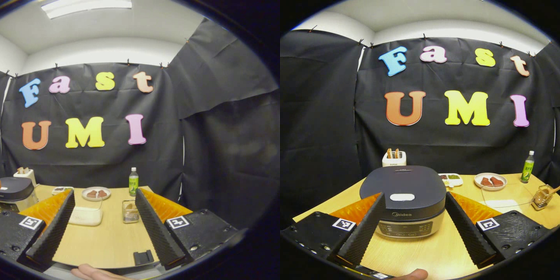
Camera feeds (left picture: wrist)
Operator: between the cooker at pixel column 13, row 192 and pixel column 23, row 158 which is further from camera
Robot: pixel column 23, row 158
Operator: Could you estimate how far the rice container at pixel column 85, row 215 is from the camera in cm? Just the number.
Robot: 43.9
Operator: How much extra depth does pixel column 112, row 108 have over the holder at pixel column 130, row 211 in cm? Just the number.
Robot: 68.6
